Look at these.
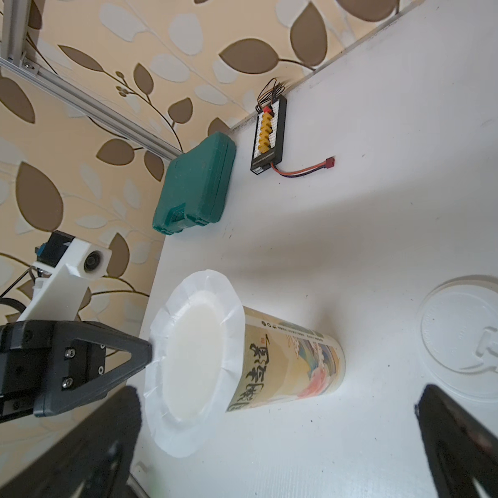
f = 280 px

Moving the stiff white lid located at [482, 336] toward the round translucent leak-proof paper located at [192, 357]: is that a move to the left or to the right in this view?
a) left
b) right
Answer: a
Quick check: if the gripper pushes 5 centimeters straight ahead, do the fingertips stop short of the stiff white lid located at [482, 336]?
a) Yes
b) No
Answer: a
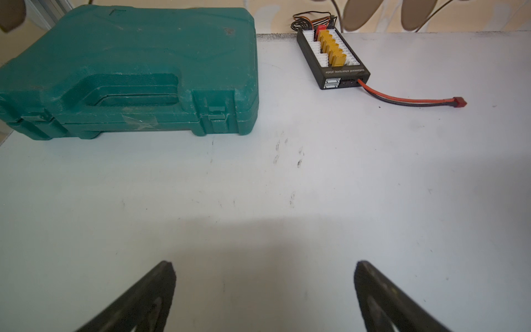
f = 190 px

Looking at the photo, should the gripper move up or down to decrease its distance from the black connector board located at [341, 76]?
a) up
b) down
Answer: a
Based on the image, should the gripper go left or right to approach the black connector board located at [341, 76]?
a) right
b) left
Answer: a
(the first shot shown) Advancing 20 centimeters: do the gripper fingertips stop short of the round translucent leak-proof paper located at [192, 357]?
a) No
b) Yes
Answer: a
